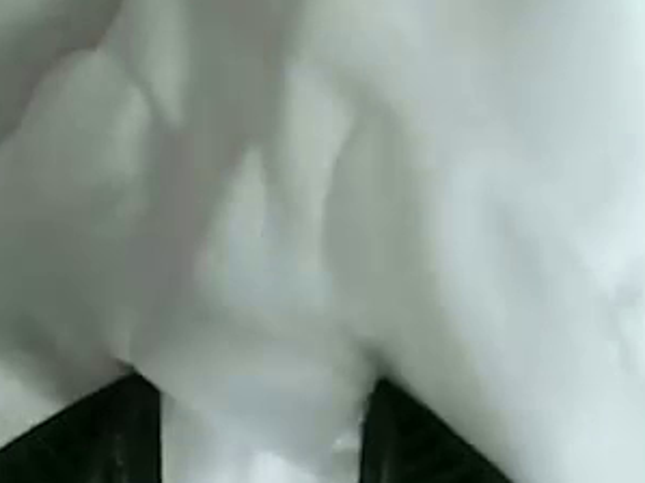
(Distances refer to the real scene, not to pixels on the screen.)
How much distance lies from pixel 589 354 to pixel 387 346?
0.083ft

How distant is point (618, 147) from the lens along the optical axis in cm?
12.0

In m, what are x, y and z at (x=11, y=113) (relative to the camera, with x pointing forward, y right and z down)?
(0.108, -0.035, -0.015)

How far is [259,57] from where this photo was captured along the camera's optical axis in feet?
0.36

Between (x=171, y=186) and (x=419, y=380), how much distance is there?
40 mm

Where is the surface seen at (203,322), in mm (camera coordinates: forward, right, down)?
(121, -15, 10)

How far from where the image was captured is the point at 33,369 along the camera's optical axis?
0.391 feet

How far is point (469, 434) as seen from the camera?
124mm

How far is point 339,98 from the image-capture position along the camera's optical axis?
114 millimetres

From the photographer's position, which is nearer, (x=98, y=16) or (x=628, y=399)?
(x=98, y=16)

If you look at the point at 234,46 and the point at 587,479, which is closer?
the point at 234,46

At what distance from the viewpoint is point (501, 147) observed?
0.383 ft

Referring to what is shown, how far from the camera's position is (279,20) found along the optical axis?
0.11m

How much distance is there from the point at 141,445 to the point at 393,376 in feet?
0.11

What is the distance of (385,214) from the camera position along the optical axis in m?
0.12

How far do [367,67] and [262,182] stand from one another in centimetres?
1.8

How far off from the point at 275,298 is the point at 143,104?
0.096 feet

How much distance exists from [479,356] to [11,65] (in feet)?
0.22

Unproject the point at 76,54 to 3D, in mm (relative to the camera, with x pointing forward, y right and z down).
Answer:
(106, -27, -21)

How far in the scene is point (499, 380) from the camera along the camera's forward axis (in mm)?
124
